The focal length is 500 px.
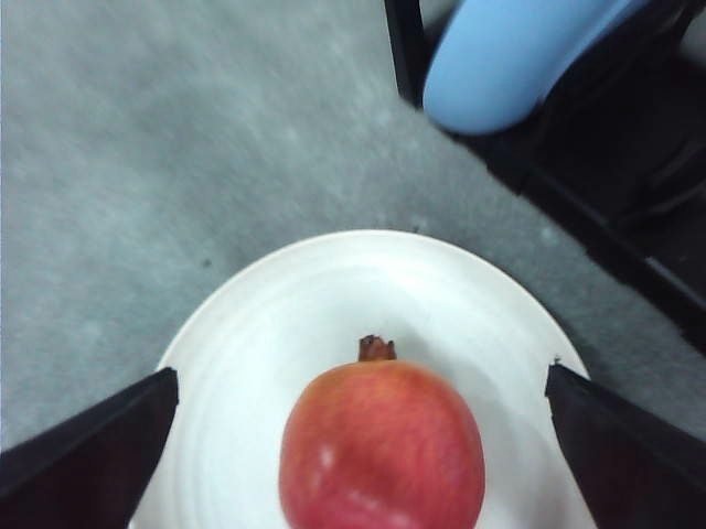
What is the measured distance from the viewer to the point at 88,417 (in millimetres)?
94

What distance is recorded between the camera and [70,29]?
383 millimetres

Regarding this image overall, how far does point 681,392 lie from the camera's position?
214 millimetres

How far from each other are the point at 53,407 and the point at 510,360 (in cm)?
23.4

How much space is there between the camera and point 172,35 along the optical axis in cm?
35.9

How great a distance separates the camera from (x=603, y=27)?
0.509 ft

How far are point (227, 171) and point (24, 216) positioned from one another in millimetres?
135

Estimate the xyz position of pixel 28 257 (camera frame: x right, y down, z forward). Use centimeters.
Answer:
(-20.3, -0.4, 30.4)

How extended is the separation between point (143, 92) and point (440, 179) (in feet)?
0.706

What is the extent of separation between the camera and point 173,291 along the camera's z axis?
0.914ft

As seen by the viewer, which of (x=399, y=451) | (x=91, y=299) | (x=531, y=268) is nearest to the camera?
(x=399, y=451)

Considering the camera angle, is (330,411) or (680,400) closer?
(330,411)

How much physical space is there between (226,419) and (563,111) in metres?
0.209

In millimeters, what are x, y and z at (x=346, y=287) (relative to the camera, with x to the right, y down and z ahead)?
(-8, 12, 253)

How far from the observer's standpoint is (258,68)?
332 millimetres

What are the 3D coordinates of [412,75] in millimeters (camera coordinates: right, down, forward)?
(27, -102, 272)

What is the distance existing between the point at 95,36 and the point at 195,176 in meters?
0.166

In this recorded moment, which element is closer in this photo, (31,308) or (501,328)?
(501,328)

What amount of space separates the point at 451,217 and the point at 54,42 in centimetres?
33.7

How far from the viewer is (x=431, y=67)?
0.167 m

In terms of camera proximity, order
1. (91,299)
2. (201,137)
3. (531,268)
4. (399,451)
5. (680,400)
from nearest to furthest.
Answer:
(399,451)
(680,400)
(531,268)
(91,299)
(201,137)

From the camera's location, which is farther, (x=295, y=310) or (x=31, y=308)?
(x=31, y=308)

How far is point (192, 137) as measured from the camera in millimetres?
319
